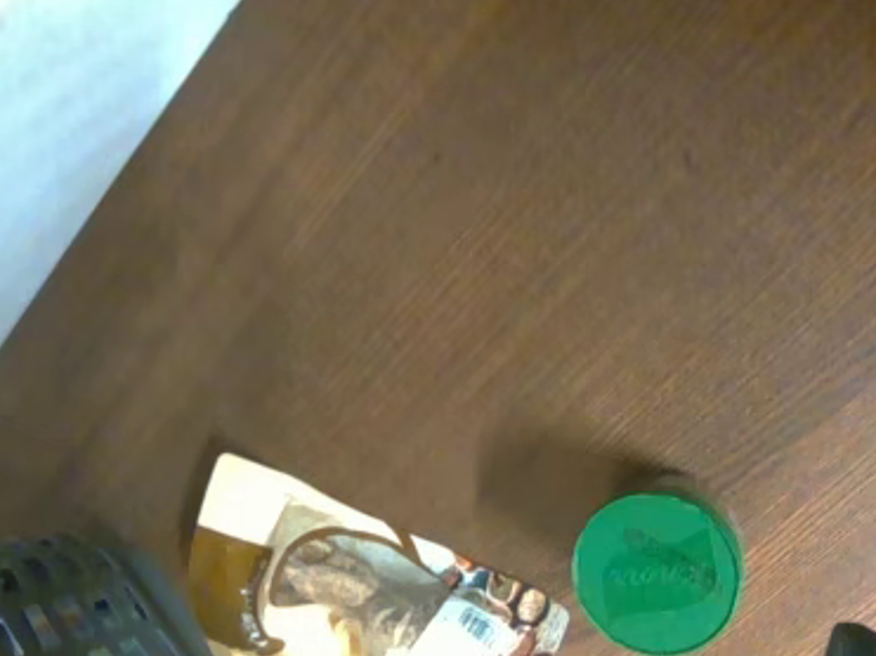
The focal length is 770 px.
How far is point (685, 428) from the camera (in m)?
0.380
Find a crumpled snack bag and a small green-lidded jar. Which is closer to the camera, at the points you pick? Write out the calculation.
Crumpled snack bag: at (390, 635), depth ≈ 39.1 cm
Small green-lidded jar: at (652, 574), depth ≈ 30.6 cm
Compare the depths: 30.6 < 39.1
Closer: small green-lidded jar
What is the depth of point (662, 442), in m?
0.384
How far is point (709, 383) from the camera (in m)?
0.376
